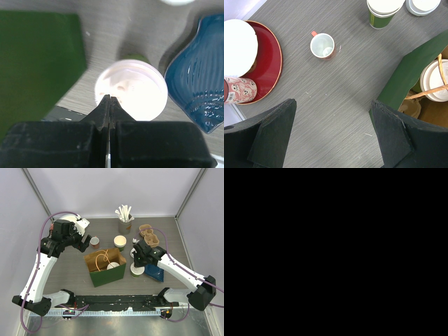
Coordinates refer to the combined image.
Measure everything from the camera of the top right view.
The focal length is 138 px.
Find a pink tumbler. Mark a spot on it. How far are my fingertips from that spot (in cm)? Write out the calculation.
Where the fingertips would meet: at (333, 101), depth ≈ 14.9 cm
Pink tumbler: at (239, 92), depth ≈ 41.7 cm
Forward = object depth - fingertip depth = 41.7 - 14.9 = 26.8 cm
Right of the fingertips ≈ -29.2 cm
Down from the fingertips ≈ 0.4 cm
Total distance = √(forward² + right² + down²) = √(26.8² + (-29.2)² + 0.4²) = 39.6 cm
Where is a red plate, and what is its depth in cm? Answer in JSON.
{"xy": [271, 66], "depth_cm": 49.3}
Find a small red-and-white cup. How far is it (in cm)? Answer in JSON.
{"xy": [323, 46], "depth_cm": 43.7}
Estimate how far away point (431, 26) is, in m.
0.415
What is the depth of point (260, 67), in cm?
50.1
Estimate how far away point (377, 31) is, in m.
0.440
